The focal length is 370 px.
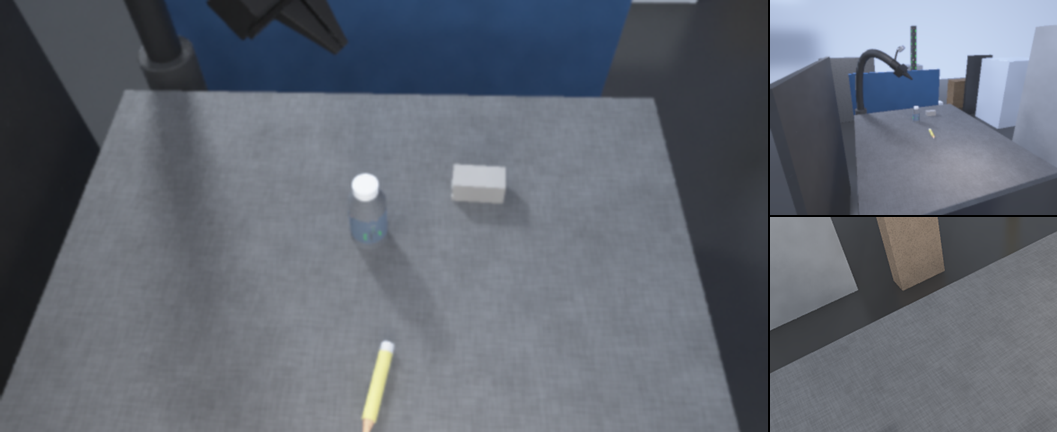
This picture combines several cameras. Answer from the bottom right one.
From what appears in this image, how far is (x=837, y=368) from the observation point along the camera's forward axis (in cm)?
60.9

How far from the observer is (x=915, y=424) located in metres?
0.513

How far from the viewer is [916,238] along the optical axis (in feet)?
5.193

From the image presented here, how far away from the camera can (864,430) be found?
52.1cm

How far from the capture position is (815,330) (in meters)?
1.640

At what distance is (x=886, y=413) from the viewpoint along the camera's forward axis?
0.534m

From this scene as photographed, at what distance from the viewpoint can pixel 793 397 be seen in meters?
0.585

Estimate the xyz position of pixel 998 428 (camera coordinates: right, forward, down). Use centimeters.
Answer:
(11.6, 48.5, 14.3)

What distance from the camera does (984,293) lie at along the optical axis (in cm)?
67.2

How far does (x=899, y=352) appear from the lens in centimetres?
61.0
